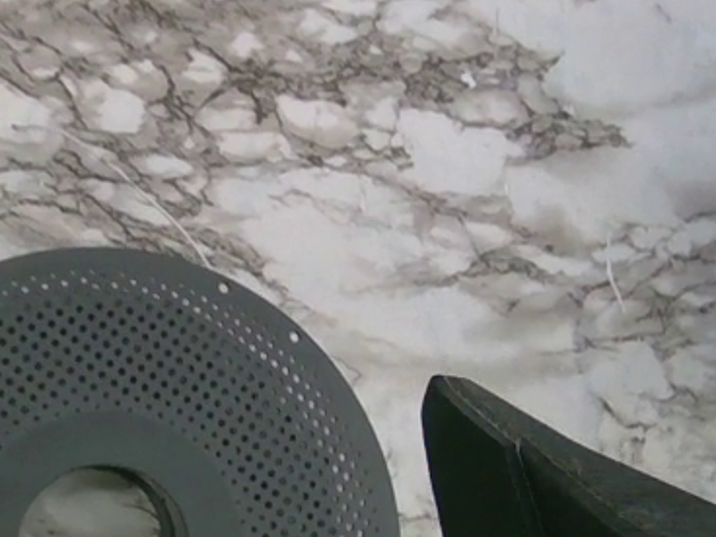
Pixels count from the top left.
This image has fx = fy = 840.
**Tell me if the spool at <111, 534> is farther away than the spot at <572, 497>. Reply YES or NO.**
YES

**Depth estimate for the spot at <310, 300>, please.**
14.5 in

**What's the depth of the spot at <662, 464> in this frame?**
16.2 in

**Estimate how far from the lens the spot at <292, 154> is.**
15.1 in

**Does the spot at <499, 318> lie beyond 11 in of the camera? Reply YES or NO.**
YES

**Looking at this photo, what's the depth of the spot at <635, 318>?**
16.8 in

